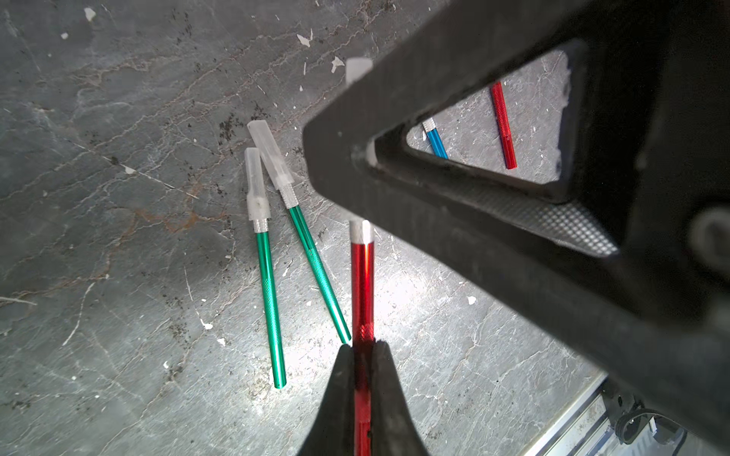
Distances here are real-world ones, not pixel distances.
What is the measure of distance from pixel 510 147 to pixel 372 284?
0.201 metres

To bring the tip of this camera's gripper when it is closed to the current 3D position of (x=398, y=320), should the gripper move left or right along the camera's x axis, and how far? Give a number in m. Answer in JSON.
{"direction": "right", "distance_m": 0.026}

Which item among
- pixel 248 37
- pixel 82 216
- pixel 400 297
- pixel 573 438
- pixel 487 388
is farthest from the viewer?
pixel 573 438

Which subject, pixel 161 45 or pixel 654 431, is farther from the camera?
pixel 654 431

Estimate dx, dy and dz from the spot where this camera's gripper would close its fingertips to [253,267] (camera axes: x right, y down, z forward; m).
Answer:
(-0.070, -0.021, 0.067)

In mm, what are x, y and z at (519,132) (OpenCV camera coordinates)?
(140, -73, 232)

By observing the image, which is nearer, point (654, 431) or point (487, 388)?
point (487, 388)

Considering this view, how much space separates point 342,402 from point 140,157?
0.161 meters

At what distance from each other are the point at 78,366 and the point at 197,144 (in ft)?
0.417

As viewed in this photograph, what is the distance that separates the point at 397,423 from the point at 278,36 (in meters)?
0.198

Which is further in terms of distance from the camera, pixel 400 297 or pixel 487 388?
pixel 487 388

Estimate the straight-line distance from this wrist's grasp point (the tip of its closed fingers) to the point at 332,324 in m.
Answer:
0.089

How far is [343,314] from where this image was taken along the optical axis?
182mm

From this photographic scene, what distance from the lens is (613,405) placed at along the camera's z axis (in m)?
0.272

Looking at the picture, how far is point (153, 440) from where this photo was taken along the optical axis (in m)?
0.146

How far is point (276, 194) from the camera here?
16.6cm

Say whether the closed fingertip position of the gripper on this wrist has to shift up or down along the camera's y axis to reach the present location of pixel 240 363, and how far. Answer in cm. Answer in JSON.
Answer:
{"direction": "down", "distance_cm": 3.5}

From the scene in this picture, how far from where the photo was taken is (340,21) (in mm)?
178

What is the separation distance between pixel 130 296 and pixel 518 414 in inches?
12.48

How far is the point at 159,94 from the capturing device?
0.145 m

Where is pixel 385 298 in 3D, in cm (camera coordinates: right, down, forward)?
(1.6, 5.6, 19.2)

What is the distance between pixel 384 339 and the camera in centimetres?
19.2

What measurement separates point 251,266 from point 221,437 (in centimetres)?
9.9

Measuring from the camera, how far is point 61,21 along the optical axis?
13.1 centimetres

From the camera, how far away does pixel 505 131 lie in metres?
0.220

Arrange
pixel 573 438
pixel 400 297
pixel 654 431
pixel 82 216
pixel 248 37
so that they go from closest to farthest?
pixel 82 216 → pixel 248 37 → pixel 400 297 → pixel 573 438 → pixel 654 431

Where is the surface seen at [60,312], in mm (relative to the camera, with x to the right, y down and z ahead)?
(-158, 46, 133)
